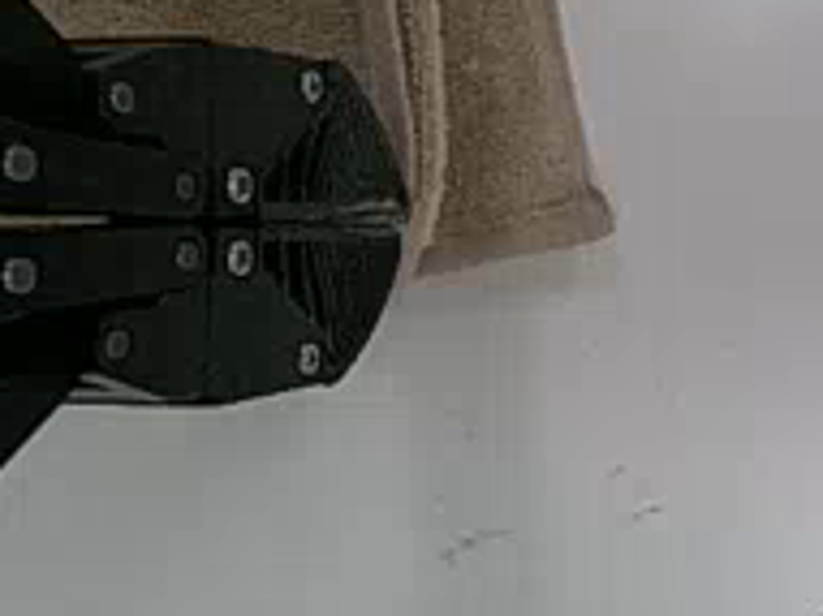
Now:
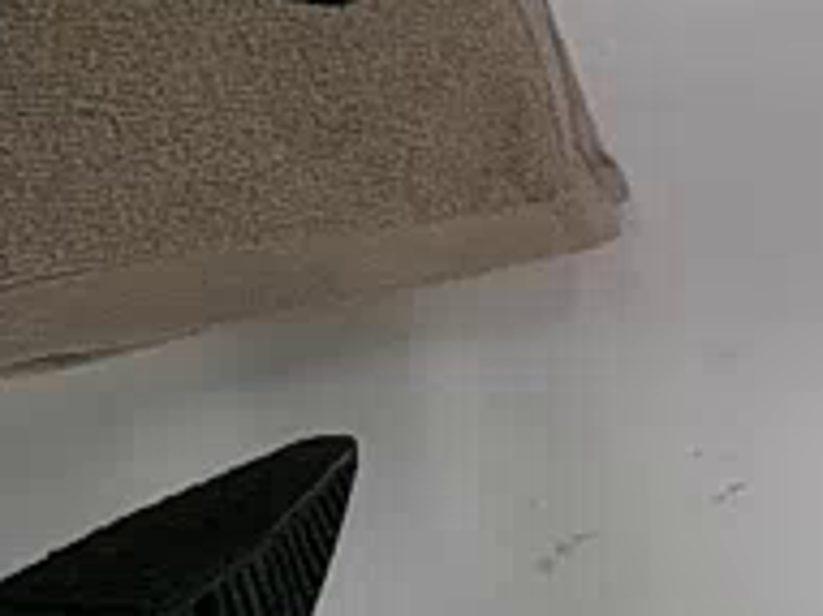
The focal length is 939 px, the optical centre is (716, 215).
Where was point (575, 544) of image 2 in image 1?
[482, 540]
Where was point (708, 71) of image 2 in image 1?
[700, 99]
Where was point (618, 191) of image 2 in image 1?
[587, 203]
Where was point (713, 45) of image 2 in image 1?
[709, 75]
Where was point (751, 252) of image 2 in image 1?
[711, 281]
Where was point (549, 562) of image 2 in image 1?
[454, 552]
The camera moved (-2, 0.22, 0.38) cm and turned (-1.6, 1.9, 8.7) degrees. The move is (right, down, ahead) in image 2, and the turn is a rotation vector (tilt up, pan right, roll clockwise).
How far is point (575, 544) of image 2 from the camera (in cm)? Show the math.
In image 1: (482, 540)
Lens distortion: small
Corrected for the turn = (482, 540) rotated by (1.6, -1.9, -8.7) degrees = (501, 547)
Disparity in x = 501 - 575 = -74 px
Pixels from centre = 501 - 716 = -215 px
Depth = (focal length * move right - pixels from centre * move ahead) / disparity = (939 * (-2) - (-215) * 0.38) / (-74) = (-1878 - (-81.7)) / (-74) = -1796.3 / (-74) = 24.3 cm
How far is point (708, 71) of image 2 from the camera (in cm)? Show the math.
In image 1: (700, 99)
Lens distortion: small
Corrected for the turn = (700, 99) rotated by (1.6, -1.9, -8.7) degrees = (649, 78)
Disparity in x = 649 - 708 = -59 px
Pixels from centre = 649 - 716 = -67 px
Depth = (focal length * move right - pixels from centre * move ahead) / disparity = (939 * (-2) - (-67) * 0.38) / (-59) = (-1878 - (-25.46)) / (-59) = -1852.54 / (-59) = 31.4 cm
